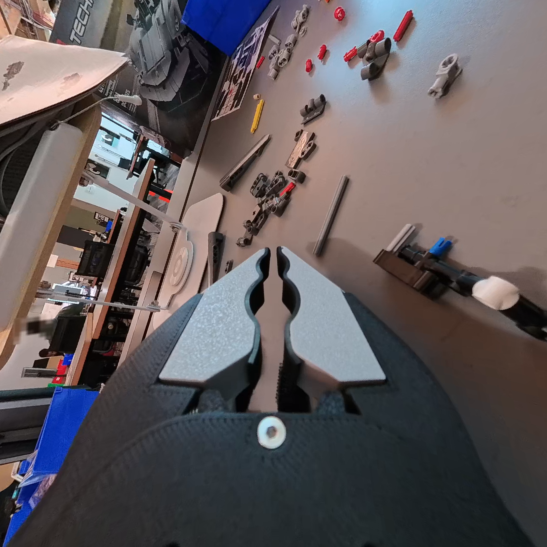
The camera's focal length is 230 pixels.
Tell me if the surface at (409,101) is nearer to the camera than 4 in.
No
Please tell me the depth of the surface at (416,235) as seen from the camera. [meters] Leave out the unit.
0.110
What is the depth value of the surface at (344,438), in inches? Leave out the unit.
1.9
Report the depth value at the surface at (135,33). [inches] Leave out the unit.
17.1
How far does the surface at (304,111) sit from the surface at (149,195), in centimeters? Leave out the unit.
509.2
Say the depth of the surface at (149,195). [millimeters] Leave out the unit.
4459
